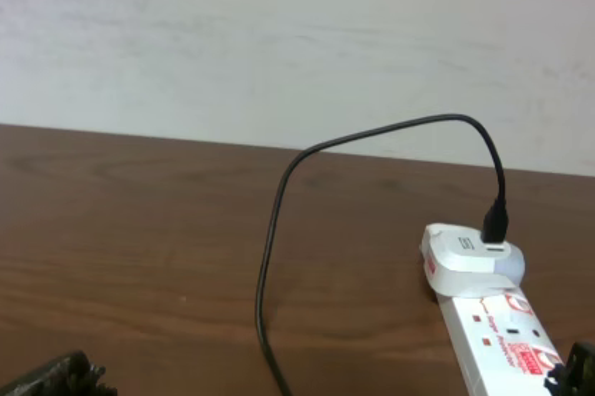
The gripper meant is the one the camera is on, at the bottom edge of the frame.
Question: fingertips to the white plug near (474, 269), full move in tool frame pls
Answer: right by 4.4 inches, down by 4.0 inches, forward by 8.8 inches

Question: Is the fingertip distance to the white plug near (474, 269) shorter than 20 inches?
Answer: yes

